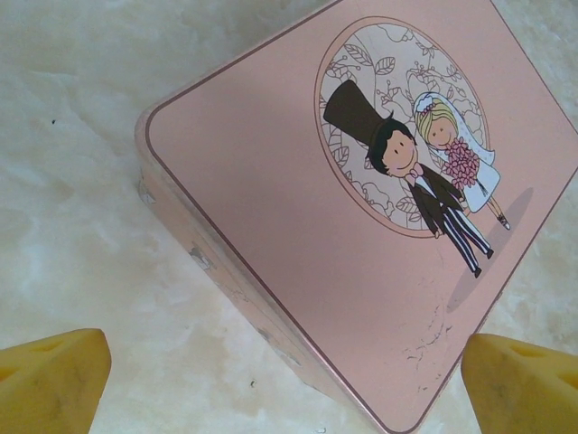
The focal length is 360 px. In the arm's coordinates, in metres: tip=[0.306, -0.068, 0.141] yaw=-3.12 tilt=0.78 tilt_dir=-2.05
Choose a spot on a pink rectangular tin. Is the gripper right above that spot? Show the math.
Pink rectangular tin: at (349, 250)
Going straight down, the gripper lands at: (191, 319)
Gap right in the picture ≈ 0.051 m
Gap up in the picture ≈ 0.034 m
Picture right, in the arm's axes = (cos(yaw), sin(yaw)) = (cos(-3.12), sin(-3.12)) = (-1.000, -0.022)
Picture up, in the arm's axes = (-sin(yaw), cos(yaw)) = (0.022, -1.000)
Move = gap right · picture right + gap up · picture up = 0.051 · (-1.000, -0.022) + 0.034 · (0.022, -1.000) = (-0.050, -0.035) m
Target = tip + move = (0.306, -0.068) + (-0.050, -0.035) = (0.256, -0.103) m
Length of the move = √((-0.050)² + (-0.035)²) = 0.061 m
Lined up (within 0.02 m)? 0.061 ≥ 0.02, so no
